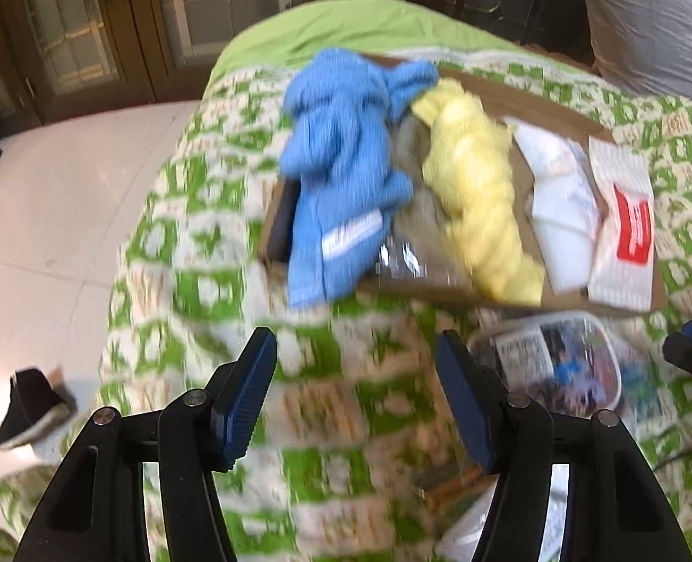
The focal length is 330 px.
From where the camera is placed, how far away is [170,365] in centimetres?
15.7

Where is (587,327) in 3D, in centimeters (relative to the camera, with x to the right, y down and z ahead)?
(14.0, 3.0, 15.2)

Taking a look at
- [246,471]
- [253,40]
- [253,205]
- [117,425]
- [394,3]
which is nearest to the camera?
[117,425]

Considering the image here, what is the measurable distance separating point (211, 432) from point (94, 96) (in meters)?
1.570

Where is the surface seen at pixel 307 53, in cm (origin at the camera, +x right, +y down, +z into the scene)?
(-4.6, -25.4, 30.3)

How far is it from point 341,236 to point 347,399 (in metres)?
0.085

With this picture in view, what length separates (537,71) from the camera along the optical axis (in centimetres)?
26.5

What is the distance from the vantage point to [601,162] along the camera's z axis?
188mm

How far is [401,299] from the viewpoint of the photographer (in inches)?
7.45

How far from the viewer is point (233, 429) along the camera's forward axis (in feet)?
0.237

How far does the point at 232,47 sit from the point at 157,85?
94.1cm

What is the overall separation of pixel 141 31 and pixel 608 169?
1327 millimetres

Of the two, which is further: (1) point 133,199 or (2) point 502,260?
(1) point 133,199

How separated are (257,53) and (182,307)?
0.314 m

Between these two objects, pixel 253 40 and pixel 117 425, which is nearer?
pixel 117 425

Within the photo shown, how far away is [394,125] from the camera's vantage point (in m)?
0.196

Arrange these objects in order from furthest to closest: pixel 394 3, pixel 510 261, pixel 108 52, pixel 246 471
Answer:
pixel 108 52 → pixel 394 3 → pixel 510 261 → pixel 246 471

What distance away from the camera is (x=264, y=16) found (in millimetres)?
750

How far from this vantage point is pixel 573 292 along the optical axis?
0.194m

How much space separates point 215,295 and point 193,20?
110.7 centimetres

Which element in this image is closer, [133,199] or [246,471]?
[246,471]

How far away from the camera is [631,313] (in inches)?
7.08

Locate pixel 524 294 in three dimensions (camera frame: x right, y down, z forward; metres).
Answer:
(0.111, 0.010, 0.182)
